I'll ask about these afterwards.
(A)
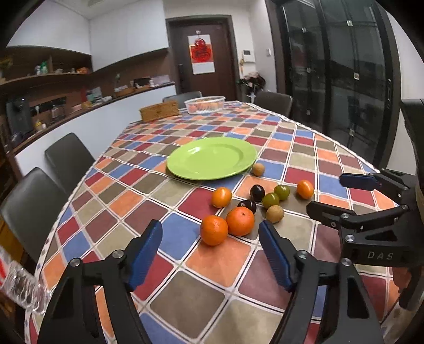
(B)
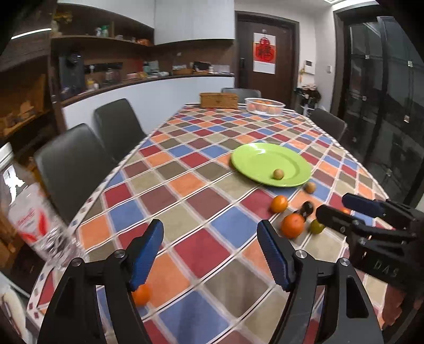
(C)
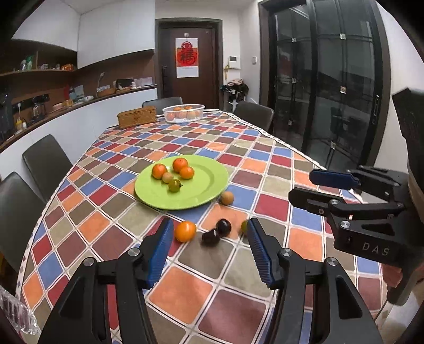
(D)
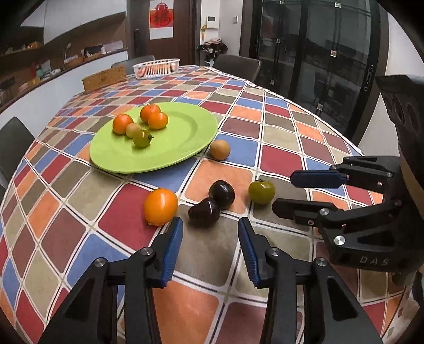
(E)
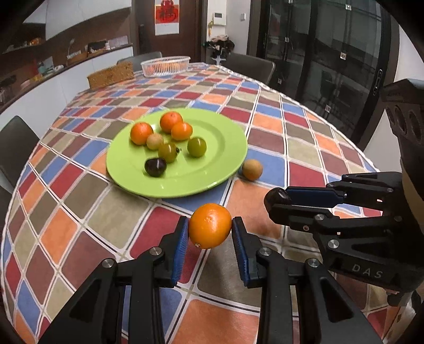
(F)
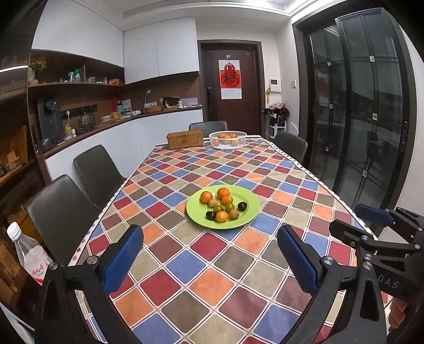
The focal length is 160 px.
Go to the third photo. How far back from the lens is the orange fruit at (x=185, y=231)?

About 0.233 m.

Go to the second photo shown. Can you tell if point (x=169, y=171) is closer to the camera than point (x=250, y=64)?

yes

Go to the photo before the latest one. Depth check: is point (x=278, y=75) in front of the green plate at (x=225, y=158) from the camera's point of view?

no

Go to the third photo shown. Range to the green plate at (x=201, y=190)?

Estimated at 0.344 m.

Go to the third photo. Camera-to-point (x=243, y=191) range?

Point (x=243, y=191) sits about 0.347 m away.

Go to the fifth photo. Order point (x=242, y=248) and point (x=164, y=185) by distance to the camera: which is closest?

Point (x=242, y=248) is the nearer one.

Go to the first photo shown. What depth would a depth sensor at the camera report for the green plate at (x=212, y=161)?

Approximately 0.383 m.

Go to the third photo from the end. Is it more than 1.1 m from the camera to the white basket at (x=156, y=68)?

no

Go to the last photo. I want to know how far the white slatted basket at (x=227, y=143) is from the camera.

0.962 m.

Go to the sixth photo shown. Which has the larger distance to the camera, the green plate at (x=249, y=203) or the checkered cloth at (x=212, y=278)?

The green plate, I'd say.

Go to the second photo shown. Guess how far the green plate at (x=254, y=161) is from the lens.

I'd estimate 0.416 m.

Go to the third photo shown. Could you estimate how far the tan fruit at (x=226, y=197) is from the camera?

It's 0.303 m away.

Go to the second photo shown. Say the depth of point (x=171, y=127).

Point (x=171, y=127) sits about 0.679 m away.

